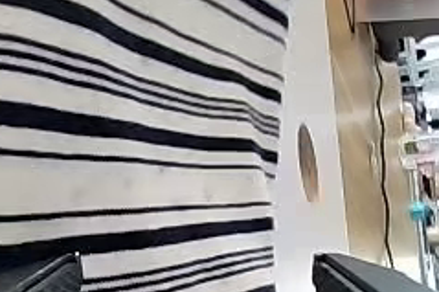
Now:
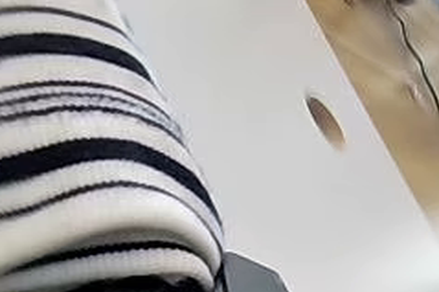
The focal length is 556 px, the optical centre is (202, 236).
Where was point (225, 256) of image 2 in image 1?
moved
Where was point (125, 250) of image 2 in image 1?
moved
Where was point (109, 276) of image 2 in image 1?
moved
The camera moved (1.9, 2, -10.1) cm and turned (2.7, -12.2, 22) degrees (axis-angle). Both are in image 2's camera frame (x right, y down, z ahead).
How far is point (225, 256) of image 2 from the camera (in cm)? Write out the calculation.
In image 1: it moved, so can't triangulate
Depth ≈ 8.6 cm
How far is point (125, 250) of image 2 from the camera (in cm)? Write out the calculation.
In image 1: it moved, so can't triangulate
Depth ≈ 7.8 cm
